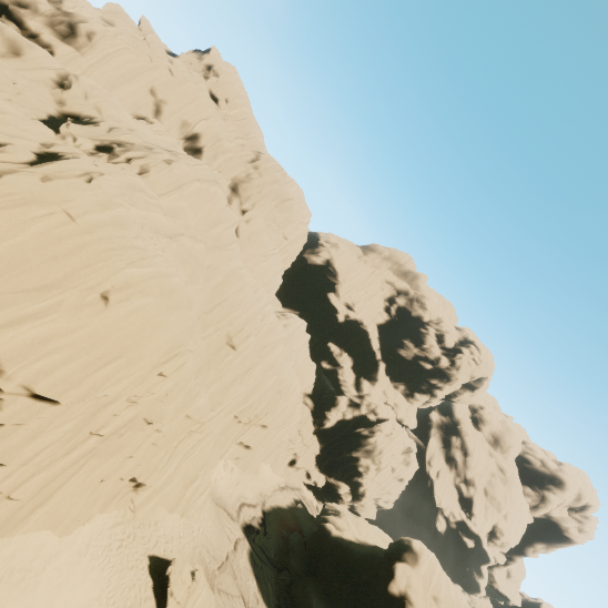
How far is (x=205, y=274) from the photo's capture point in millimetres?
24062

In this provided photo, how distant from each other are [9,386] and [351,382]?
158ft

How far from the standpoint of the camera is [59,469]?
14.3 metres

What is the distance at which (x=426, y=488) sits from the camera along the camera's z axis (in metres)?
61.9

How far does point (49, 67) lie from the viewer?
2486cm

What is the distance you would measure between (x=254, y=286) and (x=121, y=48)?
2310cm

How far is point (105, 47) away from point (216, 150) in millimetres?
11770

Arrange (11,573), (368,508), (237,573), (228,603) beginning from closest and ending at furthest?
(11,573)
(228,603)
(237,573)
(368,508)

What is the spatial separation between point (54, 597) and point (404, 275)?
2653 inches

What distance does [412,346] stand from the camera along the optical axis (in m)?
58.2

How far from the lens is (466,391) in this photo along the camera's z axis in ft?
207

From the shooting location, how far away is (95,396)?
12.8 m

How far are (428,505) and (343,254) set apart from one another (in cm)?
4674

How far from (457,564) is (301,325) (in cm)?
4796

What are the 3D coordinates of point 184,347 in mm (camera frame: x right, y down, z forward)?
(-5335, 2012, 16116)

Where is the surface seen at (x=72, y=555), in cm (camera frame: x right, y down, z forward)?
(-997, 1089, 1519)

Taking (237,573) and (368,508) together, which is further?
(368,508)

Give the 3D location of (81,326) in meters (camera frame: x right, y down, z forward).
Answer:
(-7.33, 0.79, 12.01)

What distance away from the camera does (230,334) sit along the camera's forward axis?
2912cm

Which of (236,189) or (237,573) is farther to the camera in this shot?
(236,189)

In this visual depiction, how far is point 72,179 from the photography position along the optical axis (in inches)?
530

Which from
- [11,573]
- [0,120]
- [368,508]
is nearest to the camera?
[11,573]

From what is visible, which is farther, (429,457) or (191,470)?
(429,457)
